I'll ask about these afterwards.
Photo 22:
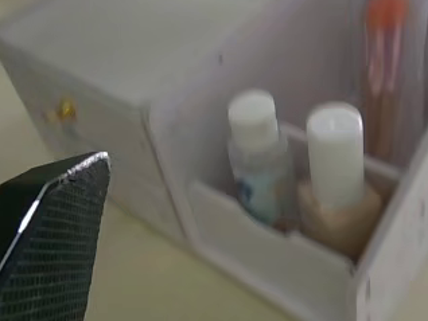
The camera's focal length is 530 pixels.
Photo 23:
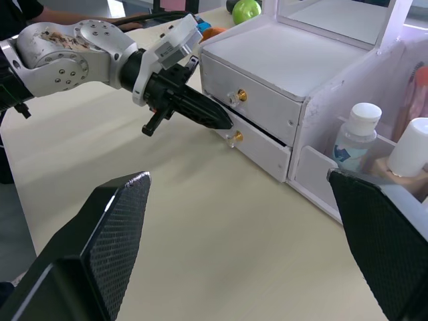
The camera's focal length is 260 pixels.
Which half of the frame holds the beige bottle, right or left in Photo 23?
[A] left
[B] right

B

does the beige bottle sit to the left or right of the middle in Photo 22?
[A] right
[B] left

A

